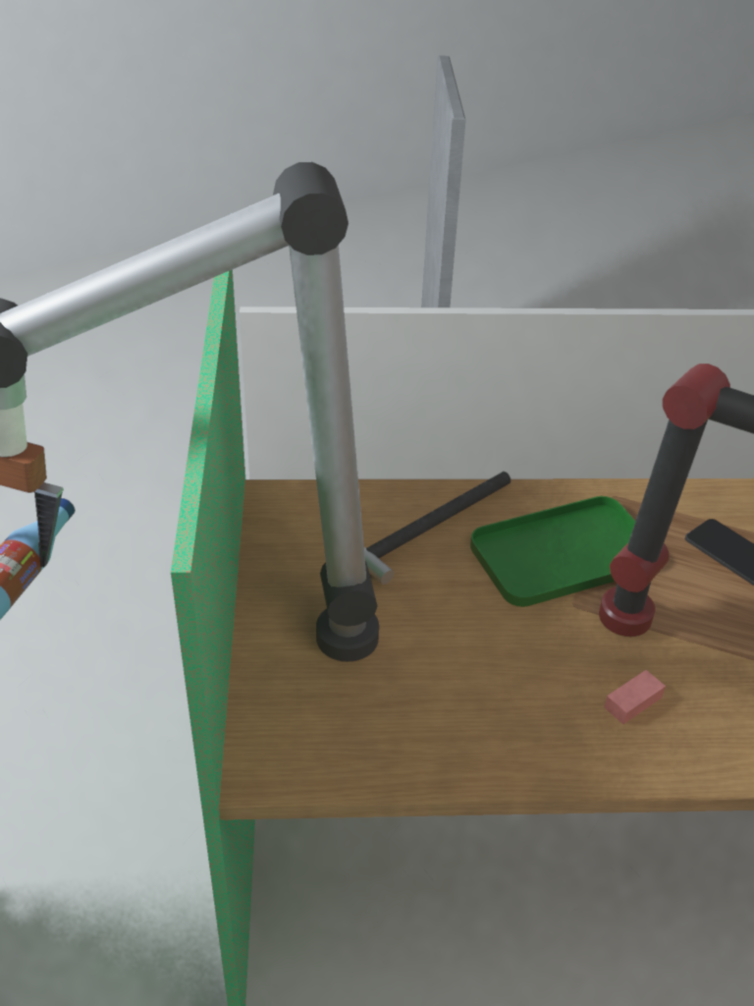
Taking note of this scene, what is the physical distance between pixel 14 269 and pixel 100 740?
1991 millimetres

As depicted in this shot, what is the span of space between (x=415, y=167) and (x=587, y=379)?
231.5 cm

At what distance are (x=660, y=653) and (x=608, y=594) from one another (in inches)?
4.48

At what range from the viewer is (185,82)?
3541 mm

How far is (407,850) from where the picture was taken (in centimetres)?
206.2

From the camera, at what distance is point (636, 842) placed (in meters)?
2.089

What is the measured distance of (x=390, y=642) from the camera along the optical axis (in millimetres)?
1597

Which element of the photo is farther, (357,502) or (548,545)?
(548,545)

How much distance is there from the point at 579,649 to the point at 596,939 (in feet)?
2.177

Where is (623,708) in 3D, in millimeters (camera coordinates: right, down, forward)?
(336, 280, 1484)

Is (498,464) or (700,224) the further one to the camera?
(700,224)

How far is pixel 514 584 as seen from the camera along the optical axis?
169.0 cm

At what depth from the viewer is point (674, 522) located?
5.956 feet

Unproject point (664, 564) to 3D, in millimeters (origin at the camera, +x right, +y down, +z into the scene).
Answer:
(411, 88, 1562)

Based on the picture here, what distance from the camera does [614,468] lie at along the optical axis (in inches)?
90.20

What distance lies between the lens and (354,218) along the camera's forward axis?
402.0cm

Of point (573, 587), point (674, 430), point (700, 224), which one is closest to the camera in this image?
point (674, 430)
